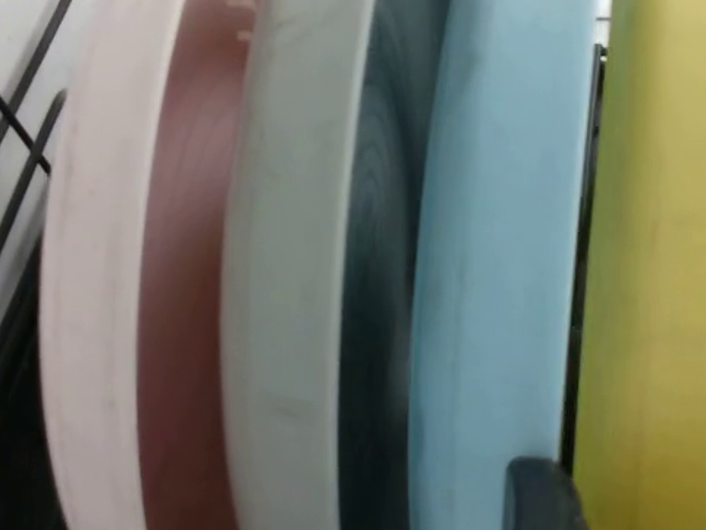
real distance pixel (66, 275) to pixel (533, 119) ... 7 cm
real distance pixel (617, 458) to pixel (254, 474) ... 5 cm
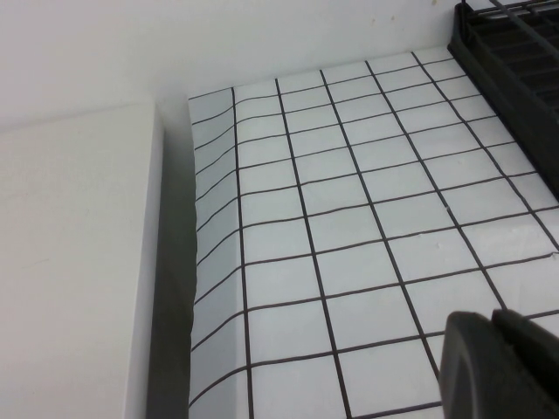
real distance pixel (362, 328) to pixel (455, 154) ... 21 cm
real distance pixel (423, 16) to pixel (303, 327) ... 42 cm
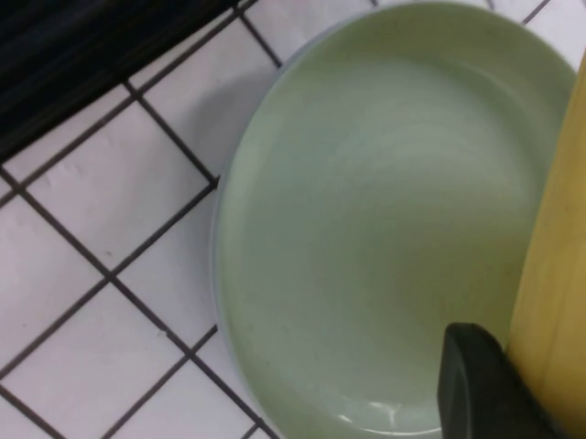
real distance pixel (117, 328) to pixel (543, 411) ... 15 cm
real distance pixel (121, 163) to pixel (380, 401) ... 13 cm
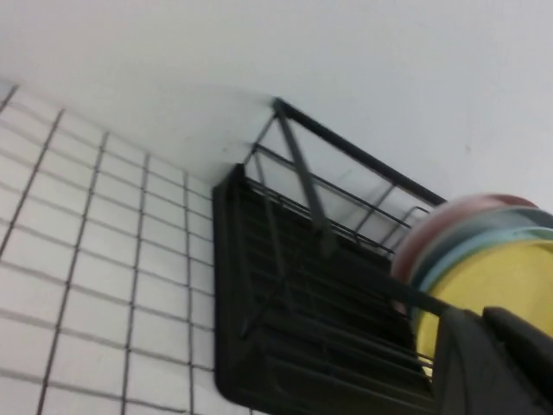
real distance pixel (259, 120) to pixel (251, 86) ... 4 cm
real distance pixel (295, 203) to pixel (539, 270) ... 29 cm
